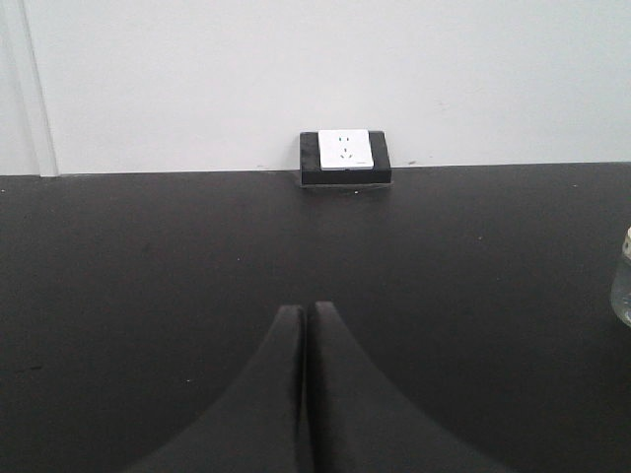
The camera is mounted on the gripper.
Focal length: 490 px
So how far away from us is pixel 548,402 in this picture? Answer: About 35.0 cm
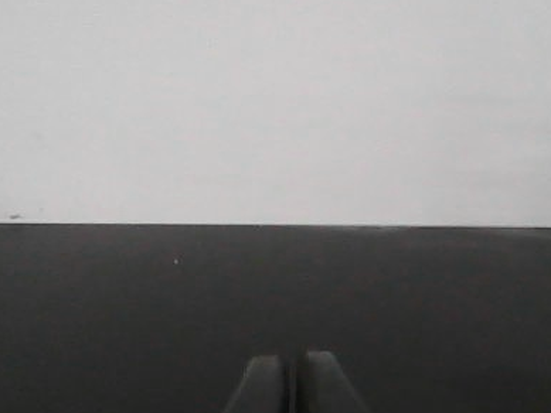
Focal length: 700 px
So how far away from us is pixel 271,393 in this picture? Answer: About 10.1 cm
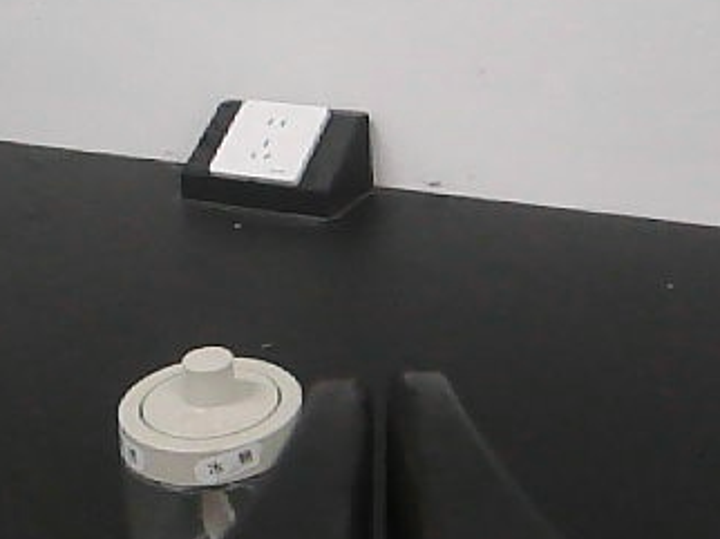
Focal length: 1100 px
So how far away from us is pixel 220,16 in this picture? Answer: About 99.5 cm
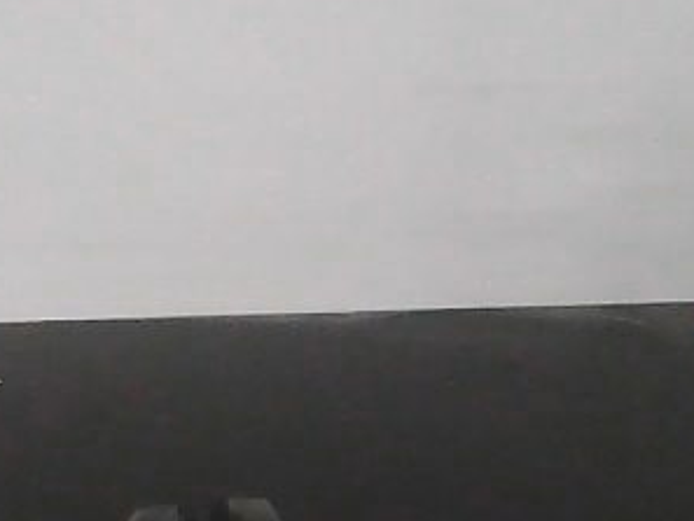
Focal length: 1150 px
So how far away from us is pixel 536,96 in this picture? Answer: About 87.1 cm
